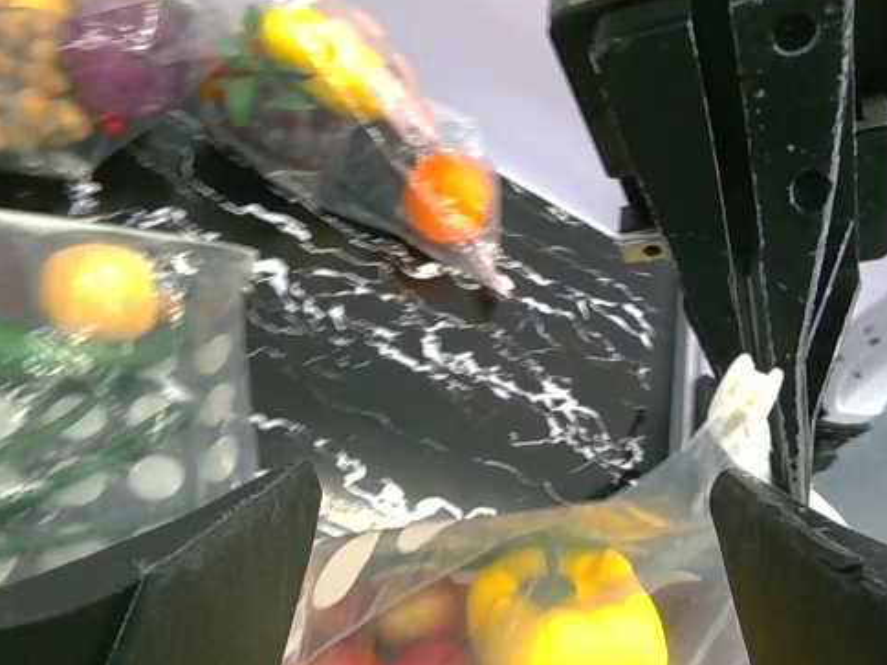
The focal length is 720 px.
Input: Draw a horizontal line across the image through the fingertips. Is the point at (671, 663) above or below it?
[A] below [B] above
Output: A
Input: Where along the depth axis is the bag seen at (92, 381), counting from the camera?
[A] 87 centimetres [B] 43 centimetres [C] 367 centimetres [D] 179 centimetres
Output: B
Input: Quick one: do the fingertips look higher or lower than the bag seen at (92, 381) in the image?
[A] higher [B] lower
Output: B
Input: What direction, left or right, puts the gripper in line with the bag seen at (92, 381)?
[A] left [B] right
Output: A
